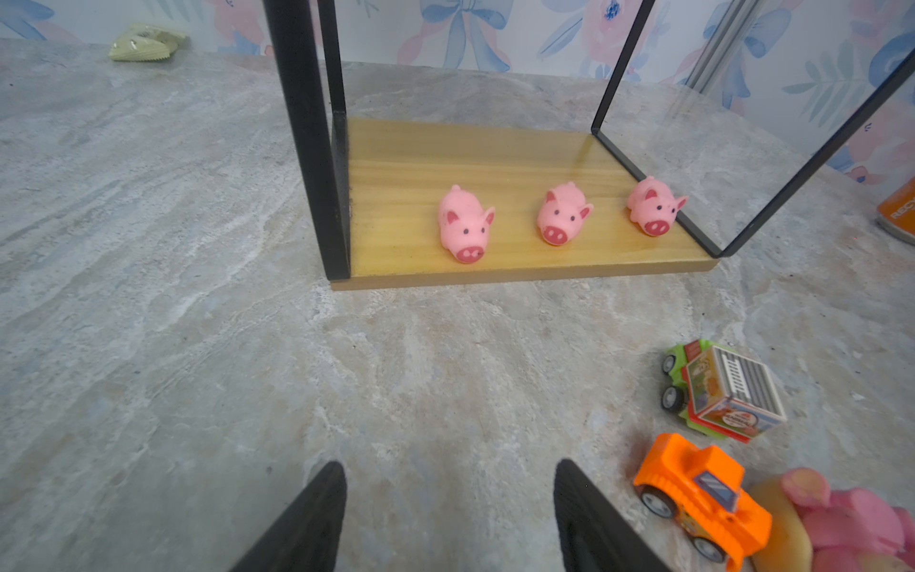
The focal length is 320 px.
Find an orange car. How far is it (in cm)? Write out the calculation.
Pixel: (687, 481)
Edge pixels: (682, 526), (736, 462)
Size in pixels = sqrt((736 - 682)**2 + (526 - 462)**2) = 84 px
Actual size ~ 3.3 cm
Distance from the camera = focal length * actual size / size in pixels = 320 * 3.3 / 84 = 12.6 cm
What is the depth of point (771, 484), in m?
0.141
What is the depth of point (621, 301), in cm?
22.2
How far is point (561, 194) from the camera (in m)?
0.224
